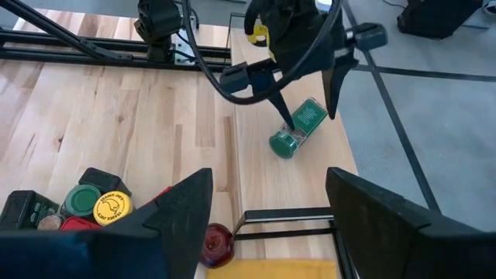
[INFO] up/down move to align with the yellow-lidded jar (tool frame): 162mm down
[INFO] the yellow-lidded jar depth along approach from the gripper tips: 202mm
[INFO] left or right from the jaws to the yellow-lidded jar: left
